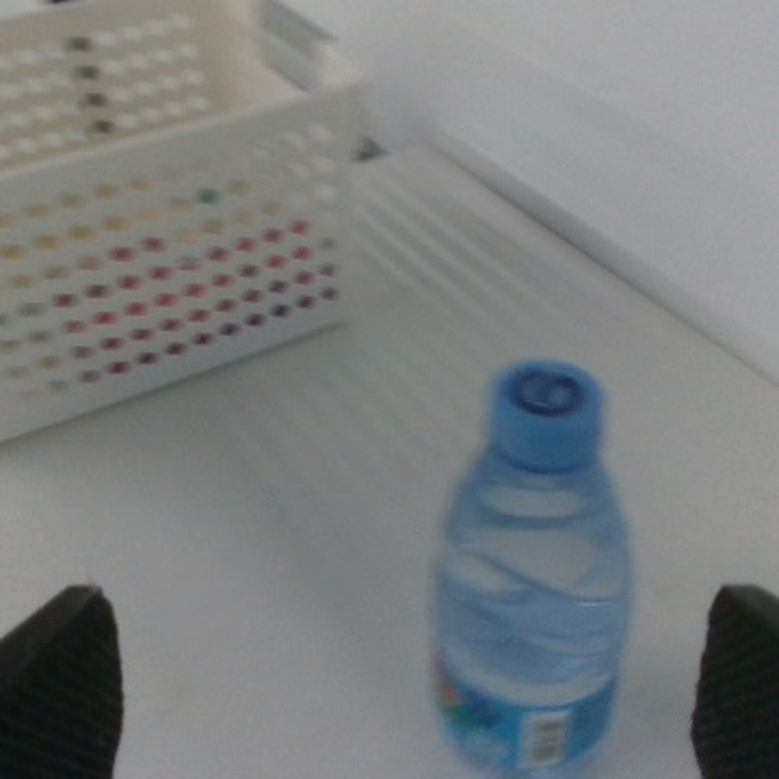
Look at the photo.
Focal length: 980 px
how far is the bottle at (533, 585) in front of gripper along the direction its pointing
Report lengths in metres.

I'd say 0.160 m.

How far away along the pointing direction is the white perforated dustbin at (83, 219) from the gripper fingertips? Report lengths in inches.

Something like 13.0 in.

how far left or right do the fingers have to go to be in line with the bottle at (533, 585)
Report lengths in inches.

Something like 1.8 in to the right.

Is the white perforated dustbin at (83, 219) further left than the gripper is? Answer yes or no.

Yes.

